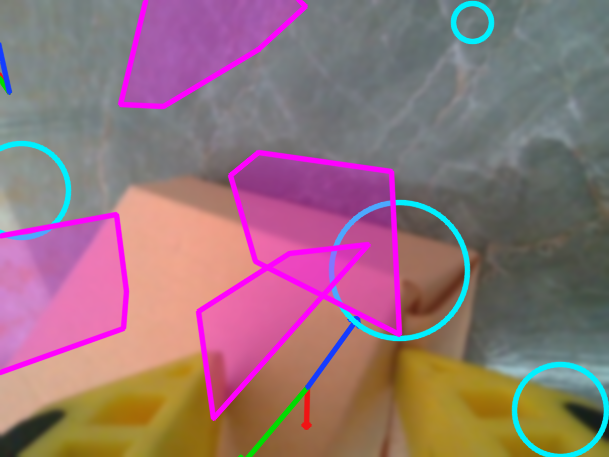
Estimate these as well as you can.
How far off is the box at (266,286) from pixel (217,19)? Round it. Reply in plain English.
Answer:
The 3D distance between pixel (217,19) and the box at (266,286) comes to 12 centimetres.
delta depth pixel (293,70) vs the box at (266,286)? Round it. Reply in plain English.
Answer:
With the box at (266,286) set to zero depth, pixel (293,70) sits at 4 centimetres.
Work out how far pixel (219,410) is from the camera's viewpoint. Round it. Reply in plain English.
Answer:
The range from the camera to pixel (219,410) is 9 centimetres.
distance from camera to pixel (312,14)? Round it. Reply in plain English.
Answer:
Seen from the camera, pixel (312,14) lies at a depth of 13 centimetres.
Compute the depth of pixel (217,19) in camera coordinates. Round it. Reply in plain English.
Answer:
The estimated depth of pixel (217,19) from the camera is 16 centimetres.
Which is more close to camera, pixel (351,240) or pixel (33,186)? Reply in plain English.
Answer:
Depth-wise, of pixel (351,240) and pixel (33,186), the nearer is pixel (351,240).
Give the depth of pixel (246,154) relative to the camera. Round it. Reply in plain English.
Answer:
Pixel (246,154) has a depth from the camera of 17 centimetres.
